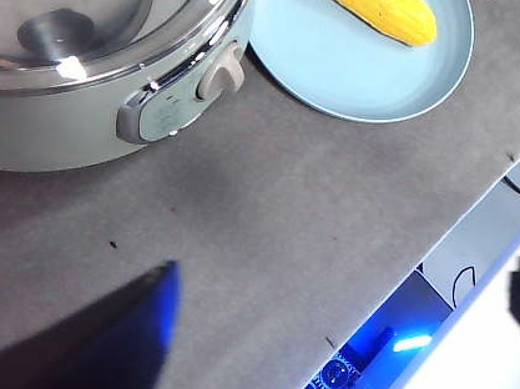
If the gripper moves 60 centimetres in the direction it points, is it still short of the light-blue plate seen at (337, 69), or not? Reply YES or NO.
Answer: NO.
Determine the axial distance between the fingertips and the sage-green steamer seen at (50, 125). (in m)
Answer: ~0.158 metres.
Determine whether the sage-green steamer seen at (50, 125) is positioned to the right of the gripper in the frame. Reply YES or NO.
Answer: NO.
